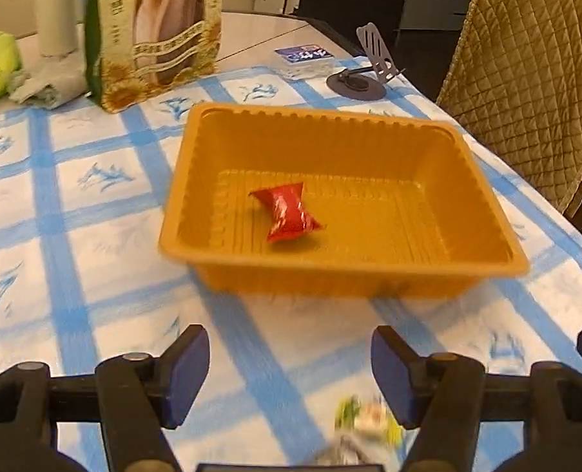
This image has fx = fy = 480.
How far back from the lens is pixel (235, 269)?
13.2 in

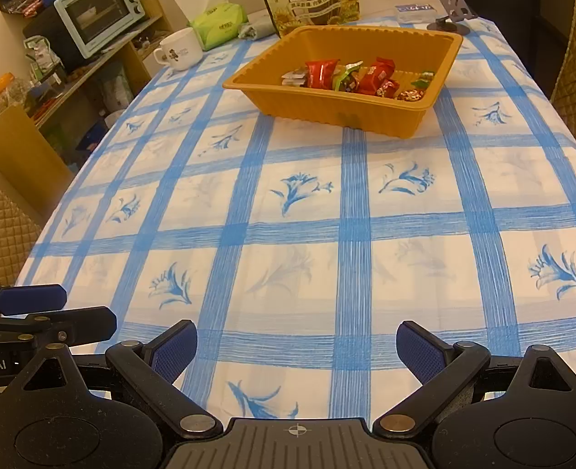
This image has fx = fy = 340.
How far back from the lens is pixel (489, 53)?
17.1 in

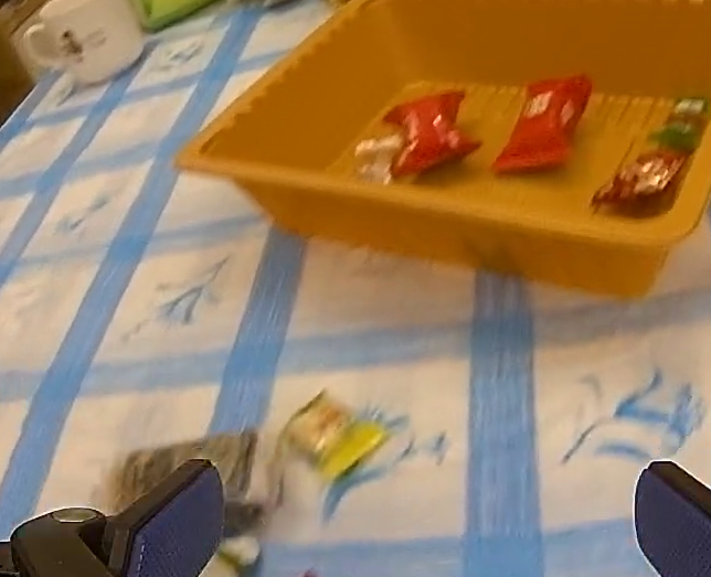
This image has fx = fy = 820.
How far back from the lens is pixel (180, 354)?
16.4 in

